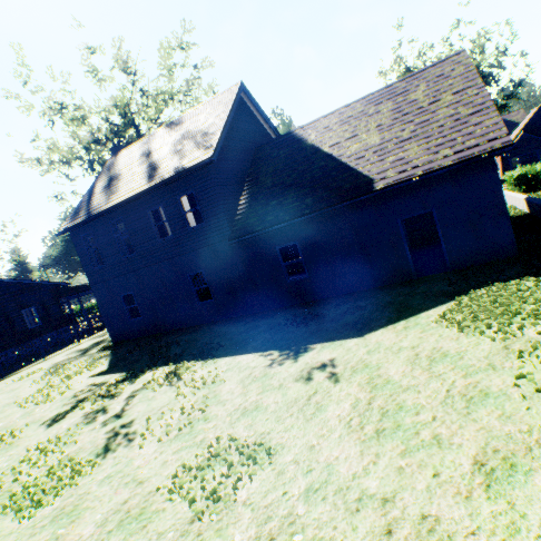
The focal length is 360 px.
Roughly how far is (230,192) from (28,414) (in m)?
11.4

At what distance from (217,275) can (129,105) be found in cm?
2169

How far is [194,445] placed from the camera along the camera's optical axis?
21.0ft

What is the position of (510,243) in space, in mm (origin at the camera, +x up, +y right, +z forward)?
(869, 7634, 11268)

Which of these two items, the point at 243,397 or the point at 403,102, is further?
the point at 403,102

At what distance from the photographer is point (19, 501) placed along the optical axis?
6511 mm

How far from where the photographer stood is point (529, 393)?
4841mm

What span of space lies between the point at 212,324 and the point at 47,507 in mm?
10812

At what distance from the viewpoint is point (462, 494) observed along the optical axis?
3.67m

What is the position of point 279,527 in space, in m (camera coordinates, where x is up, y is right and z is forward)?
(-2.91, 0.11, 4.03)

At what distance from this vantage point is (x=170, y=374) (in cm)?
1093

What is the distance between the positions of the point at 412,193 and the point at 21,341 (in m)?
29.6

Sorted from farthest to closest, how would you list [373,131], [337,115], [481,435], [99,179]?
[99,179]
[337,115]
[373,131]
[481,435]

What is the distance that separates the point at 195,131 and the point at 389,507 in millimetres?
17833

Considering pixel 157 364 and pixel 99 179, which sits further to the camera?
pixel 99 179

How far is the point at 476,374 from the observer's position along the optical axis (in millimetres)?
5687

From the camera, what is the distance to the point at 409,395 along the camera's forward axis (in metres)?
5.73

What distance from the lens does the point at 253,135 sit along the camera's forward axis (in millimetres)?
19892

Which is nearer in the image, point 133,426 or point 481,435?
point 481,435

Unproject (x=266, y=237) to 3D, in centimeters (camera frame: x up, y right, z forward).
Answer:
(138, -16, 1495)

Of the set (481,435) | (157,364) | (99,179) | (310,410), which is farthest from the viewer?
(99,179)

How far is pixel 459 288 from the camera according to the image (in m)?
9.90

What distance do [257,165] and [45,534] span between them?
16.2 metres
